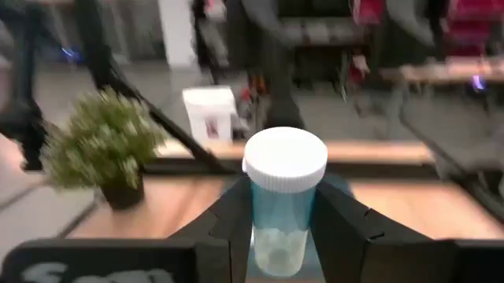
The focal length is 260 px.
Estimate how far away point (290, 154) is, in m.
0.071
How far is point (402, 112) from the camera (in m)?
3.439
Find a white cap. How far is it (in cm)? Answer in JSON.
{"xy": [286, 152], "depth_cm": 7.2}
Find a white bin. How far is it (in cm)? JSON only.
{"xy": [209, 101], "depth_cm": 218.7}
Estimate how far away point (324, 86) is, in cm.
447.5
